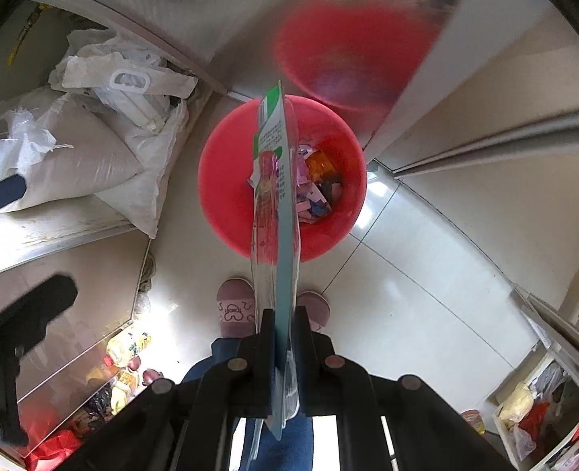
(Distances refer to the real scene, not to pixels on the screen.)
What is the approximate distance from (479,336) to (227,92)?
0.858 metres

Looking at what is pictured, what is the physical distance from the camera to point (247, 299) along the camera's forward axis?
0.552 m

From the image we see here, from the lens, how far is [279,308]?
0.103 metres

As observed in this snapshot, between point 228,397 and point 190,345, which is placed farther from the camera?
point 190,345

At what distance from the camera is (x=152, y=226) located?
1.447 feet

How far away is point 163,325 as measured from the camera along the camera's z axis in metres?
0.640

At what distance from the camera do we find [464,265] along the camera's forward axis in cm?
47.7

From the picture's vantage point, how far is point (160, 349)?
66.1 cm

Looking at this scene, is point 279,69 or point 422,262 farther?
point 422,262

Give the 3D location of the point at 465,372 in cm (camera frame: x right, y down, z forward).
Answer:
(53.8, 40.0, 51.3)

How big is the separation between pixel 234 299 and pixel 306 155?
35.8 centimetres

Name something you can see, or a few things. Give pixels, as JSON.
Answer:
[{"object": "long flat card pack", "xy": [277, 187]}]

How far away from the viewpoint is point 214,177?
0.985 ft

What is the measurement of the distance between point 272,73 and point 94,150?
11.65 inches

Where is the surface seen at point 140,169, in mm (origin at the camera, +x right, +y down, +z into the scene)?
(-284, -131, 399)

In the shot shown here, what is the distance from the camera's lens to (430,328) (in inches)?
20.27

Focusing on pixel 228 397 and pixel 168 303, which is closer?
pixel 228 397
